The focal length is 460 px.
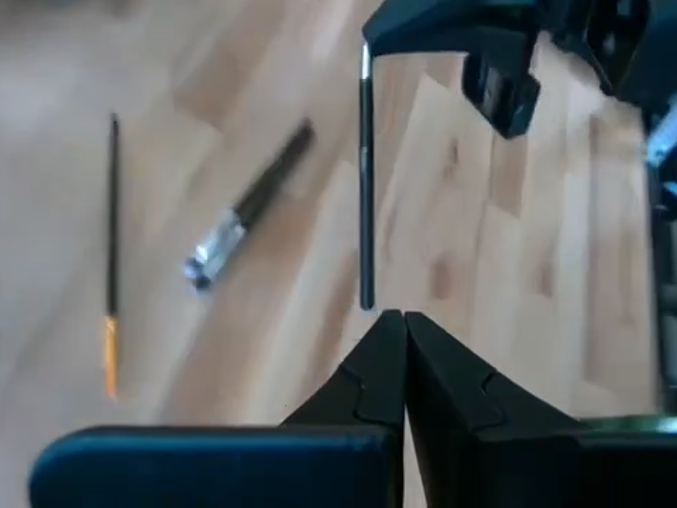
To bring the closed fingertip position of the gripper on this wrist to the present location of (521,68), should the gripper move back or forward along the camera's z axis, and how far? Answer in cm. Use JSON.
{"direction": "forward", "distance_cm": 12.0}

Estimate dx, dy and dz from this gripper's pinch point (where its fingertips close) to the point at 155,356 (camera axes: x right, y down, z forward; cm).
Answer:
(-11.4, 3.6, 14.4)

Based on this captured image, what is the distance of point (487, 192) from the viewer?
413 mm

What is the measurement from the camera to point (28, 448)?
217 millimetres

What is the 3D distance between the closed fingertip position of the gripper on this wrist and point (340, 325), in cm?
19.9

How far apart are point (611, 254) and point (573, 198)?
0.071m

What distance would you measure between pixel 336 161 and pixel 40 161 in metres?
0.190

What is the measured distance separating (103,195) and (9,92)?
79mm

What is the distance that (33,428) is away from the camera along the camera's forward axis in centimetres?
22.0

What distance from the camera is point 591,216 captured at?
47.0 cm

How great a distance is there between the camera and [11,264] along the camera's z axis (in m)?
0.240

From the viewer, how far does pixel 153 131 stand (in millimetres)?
298

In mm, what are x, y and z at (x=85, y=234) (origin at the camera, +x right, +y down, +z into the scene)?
(-141, -11, 259)

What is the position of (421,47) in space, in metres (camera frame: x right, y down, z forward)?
(0.039, -0.098, 0.214)

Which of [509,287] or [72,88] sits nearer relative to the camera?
[72,88]

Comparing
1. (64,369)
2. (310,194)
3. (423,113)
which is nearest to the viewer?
(64,369)

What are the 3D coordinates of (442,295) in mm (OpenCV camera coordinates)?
(81, 32, 351)

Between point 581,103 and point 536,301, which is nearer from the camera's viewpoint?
point 536,301

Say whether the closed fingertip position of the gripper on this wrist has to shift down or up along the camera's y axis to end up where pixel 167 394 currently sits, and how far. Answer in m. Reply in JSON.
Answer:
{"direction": "down", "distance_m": 0.056}

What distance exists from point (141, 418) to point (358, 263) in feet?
0.548

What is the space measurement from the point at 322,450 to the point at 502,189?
42.7 cm

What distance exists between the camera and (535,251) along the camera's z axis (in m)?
0.414

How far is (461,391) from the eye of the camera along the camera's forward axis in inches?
2.60

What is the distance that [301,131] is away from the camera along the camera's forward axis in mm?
348

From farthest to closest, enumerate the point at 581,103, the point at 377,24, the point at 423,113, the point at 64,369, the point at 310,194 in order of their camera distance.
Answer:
the point at 581,103 → the point at 423,113 → the point at 310,194 → the point at 64,369 → the point at 377,24

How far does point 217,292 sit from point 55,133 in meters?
0.132

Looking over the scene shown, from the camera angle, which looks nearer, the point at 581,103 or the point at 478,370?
the point at 478,370
